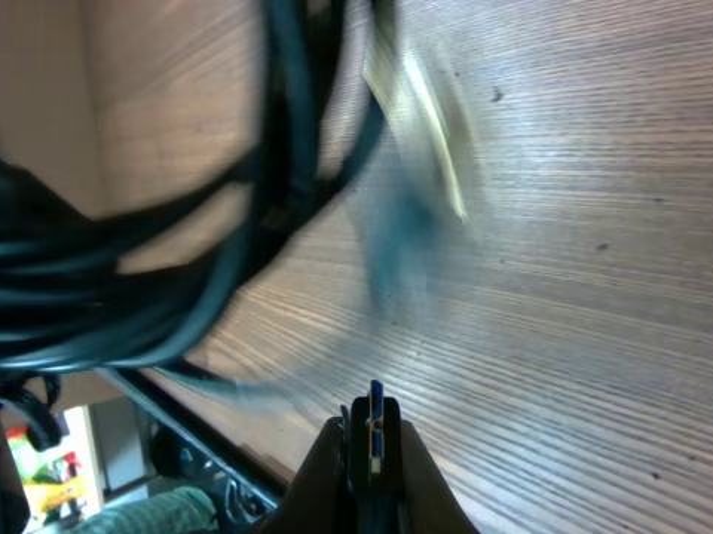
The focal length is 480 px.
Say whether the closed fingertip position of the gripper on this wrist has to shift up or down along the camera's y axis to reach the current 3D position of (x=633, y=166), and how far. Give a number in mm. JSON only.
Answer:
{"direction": "up", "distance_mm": 85}

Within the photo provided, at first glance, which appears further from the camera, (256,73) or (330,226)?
(256,73)

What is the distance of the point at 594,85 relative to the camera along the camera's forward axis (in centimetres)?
24.1

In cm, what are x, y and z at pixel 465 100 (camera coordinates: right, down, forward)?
(6.8, -10.4, 29.7)

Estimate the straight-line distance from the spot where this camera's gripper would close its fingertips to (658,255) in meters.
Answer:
0.20

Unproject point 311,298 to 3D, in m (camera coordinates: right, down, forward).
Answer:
(-0.042, 0.030, 0.454)

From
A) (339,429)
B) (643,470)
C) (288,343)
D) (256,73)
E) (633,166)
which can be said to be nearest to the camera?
(339,429)

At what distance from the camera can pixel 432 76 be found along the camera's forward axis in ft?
1.02

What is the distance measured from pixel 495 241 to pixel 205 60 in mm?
393

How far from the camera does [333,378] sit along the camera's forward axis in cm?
45.0

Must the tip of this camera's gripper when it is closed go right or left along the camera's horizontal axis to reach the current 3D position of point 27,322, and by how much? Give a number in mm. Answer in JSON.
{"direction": "left", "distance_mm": 86}

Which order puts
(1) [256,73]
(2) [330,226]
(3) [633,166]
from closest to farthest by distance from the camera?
(3) [633,166], (2) [330,226], (1) [256,73]

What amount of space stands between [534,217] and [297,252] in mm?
240

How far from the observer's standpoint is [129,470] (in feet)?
7.47

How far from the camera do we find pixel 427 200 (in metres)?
0.33

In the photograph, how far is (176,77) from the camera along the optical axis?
57.9 centimetres

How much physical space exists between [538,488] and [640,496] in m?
0.06

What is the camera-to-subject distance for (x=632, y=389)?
0.25 metres

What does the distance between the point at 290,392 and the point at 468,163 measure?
318 millimetres

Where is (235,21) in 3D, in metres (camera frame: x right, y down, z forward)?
(-0.117, -0.238, 0.468)

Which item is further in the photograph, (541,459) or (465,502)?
(465,502)

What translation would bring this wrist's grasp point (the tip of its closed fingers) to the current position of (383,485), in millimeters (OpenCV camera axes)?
(1, -1, -21)

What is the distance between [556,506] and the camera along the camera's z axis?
29.9 centimetres

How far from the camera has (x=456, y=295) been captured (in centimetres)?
32.9

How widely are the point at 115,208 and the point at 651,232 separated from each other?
0.80 metres

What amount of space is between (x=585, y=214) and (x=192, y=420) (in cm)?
64.6

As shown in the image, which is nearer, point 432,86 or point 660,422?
point 660,422
